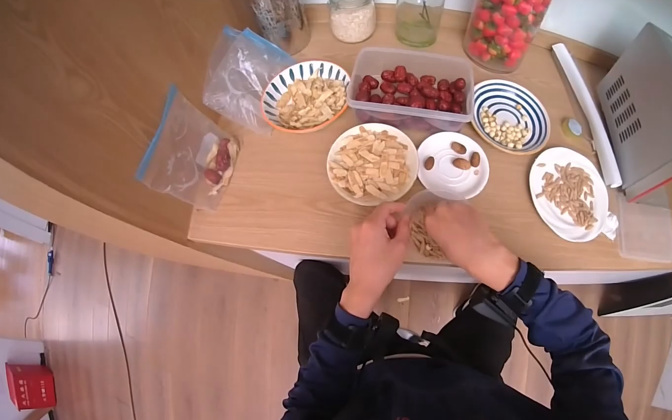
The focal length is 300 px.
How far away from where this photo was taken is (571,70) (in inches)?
19.28

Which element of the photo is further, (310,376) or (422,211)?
(422,211)

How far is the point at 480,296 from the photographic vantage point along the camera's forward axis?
1.183ft

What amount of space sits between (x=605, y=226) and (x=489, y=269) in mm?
332

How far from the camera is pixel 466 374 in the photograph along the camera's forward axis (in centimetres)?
40.6

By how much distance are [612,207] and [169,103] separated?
33.49 inches

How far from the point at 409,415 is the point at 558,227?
0.399 meters

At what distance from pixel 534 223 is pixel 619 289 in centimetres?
115.8

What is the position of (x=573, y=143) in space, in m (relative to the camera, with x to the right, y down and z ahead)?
(0.491, -0.148, 0.478)

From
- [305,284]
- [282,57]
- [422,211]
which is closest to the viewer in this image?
[422,211]

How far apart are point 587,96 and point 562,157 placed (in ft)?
0.627

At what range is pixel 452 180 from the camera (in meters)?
0.483

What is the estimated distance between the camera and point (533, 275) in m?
0.307

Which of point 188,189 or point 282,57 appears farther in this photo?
point 282,57

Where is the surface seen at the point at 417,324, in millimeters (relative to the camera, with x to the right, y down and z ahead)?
(328, 479, 1163)

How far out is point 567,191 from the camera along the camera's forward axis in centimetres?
43.5

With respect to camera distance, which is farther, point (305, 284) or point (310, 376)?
point (305, 284)

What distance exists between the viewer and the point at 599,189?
421mm

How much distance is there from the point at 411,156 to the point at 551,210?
0.907 ft

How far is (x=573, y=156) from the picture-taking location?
0.454 metres

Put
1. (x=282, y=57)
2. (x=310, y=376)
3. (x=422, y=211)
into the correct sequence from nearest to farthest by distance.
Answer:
(x=310, y=376) < (x=422, y=211) < (x=282, y=57)

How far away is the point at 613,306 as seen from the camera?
0.929 meters

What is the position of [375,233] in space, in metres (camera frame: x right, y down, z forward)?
(0.050, 0.030, 0.380)
